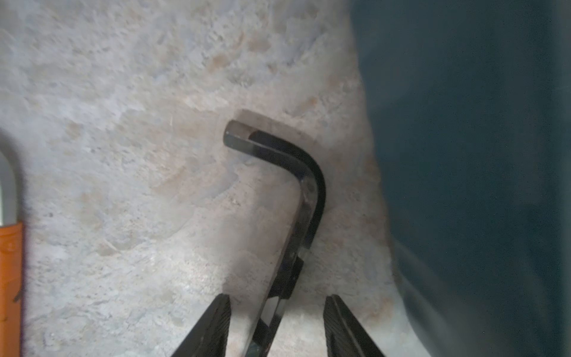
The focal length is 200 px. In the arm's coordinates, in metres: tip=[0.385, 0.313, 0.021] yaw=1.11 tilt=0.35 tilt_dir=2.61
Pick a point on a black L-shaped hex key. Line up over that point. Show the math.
Black L-shaped hex key: at (305, 200)
Where the gripper would land: (279, 300)
Error right in the image ≈ 0.011 m
Error up in the image ≈ 0.045 m
Image right, in the arm's axes = (cos(yaw), sin(yaw)) = (cos(1.11), sin(1.11)) = (0.445, 0.896)
Image up, in the arm's axes = (-sin(yaw), cos(yaw)) = (-0.896, 0.445)
Move = error right · image right + error up · image up = 0.011 · (0.445, 0.896) + 0.045 · (-0.896, 0.445) = (-0.035, 0.030) m
Goal = tip + move = (0.385, 0.313) + (-0.035, 0.030) = (0.350, 0.343) m
Length of the move = √((-0.035)² + 0.030²) = 0.046 m
Lined up to begin with (within 0.02 m)? 0.046 ≥ 0.02, so no
